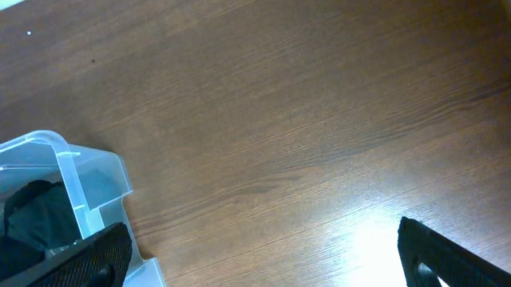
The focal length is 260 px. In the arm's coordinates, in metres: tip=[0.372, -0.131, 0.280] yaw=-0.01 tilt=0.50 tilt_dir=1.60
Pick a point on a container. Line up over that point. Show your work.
Container: pixel (37, 155)
Going straight down, the gripper lands at: (258, 180)
Offset right in the image ≈ -0.266 m
Offset up in the image ≈ 0.034 m
Image right, in the arm's axes = (cos(yaw), sin(yaw)) = (cos(-0.01), sin(-0.01)) = (1.000, -0.010)
Image up, in the arm's axes = (-sin(yaw), cos(yaw)) = (0.010, 1.000)
Move = offset right × image right + offset up × image up = -0.266 × (1.000, -0.010) + 0.034 × (0.010, 1.000) = (-0.266, 0.037) m
New position = tip + move = (0.372, -0.131) + (-0.266, 0.037) = (0.106, -0.094) m
Length of the move = √((-0.266)² + 0.037²) = 0.269 m
Lined up already (within 0.02 m)? 0.269 ≥ 0.02, so no
